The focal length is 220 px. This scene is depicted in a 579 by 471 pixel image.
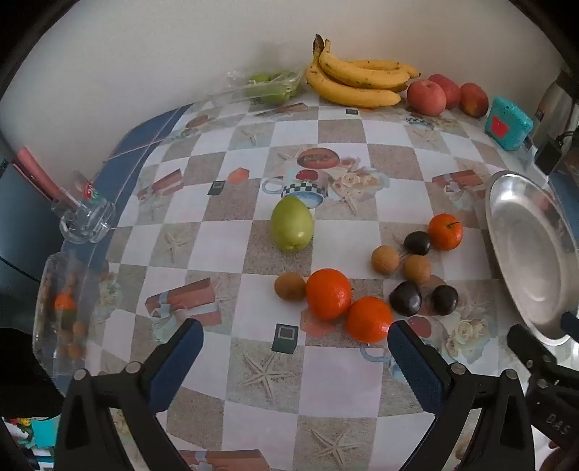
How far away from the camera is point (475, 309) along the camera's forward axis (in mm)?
158

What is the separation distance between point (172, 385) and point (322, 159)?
27.0 centimetres

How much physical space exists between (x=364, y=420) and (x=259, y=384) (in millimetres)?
95

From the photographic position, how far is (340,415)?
0.476 feet

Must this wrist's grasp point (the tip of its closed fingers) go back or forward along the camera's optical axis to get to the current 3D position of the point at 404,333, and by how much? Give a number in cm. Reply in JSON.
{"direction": "back", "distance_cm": 4.6}

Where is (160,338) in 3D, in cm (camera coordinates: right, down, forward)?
(-14.1, 8.9, 19.5)

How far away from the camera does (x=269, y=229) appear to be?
230 millimetres

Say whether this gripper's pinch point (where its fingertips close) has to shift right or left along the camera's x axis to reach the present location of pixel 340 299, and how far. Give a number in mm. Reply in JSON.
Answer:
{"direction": "right", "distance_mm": 35}

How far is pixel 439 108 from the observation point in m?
0.26

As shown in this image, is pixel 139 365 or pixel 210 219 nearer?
pixel 139 365

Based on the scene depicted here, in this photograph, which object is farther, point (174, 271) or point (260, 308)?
point (174, 271)

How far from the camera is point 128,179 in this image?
0.33 meters

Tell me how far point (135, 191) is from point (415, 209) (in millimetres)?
422

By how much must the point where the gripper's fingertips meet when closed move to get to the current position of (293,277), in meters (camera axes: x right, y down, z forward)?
(0.000, -0.016, 0.055)

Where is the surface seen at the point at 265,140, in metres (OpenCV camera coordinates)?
(-0.040, -0.165, 0.291)

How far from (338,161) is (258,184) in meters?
0.10

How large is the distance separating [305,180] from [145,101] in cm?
56.1

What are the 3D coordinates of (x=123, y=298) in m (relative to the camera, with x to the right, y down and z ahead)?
(-0.220, 0.056, 0.222)

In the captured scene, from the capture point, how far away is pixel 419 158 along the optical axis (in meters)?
0.24

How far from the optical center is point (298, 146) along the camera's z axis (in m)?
0.28

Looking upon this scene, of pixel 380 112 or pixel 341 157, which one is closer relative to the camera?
pixel 341 157

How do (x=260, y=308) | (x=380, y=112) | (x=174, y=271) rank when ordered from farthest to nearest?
(x=380, y=112)
(x=174, y=271)
(x=260, y=308)

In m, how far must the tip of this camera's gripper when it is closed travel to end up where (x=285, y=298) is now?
0.06

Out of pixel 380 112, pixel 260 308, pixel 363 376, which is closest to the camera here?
pixel 363 376

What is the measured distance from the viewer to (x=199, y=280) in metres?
0.22

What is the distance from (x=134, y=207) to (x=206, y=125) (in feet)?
0.66

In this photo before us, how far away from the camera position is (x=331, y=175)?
0.25 meters
